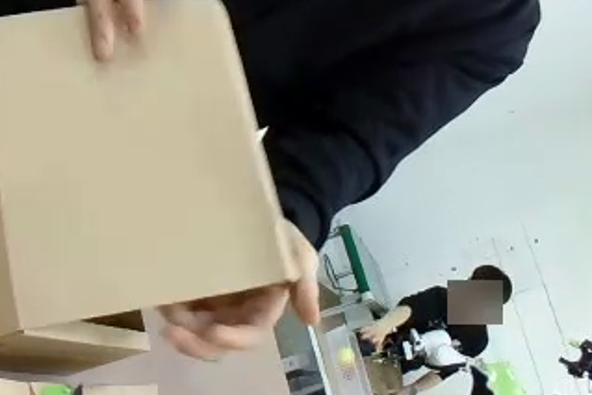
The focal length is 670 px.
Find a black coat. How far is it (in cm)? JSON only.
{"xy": [368, 50], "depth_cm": 69.8}
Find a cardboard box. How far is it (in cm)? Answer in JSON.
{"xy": [84, 188], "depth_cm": 46.1}
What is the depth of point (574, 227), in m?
3.434
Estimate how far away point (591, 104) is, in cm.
364.5
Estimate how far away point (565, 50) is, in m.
3.286
